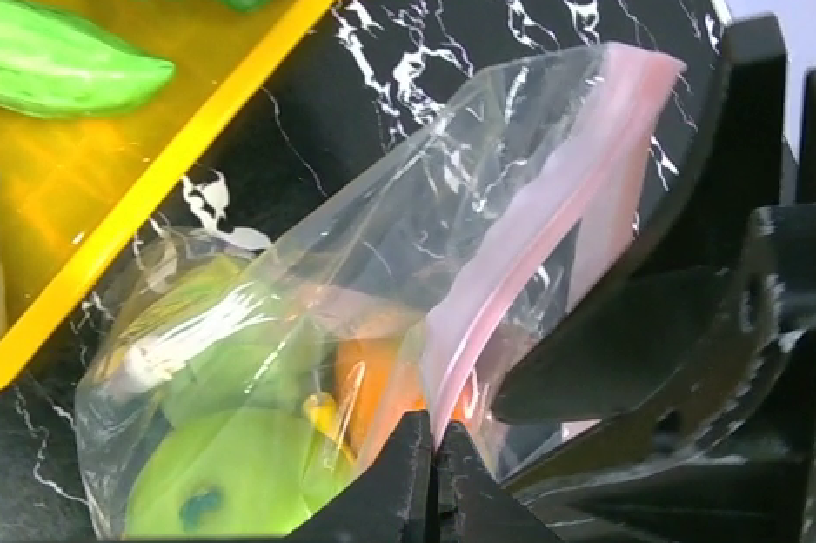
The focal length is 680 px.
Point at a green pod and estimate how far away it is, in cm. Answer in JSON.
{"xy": [26, 53], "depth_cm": 27.2}
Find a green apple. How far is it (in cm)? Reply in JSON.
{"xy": [227, 479], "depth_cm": 21.3}
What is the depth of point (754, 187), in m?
0.141
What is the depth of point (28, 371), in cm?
31.6
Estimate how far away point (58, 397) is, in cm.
32.1
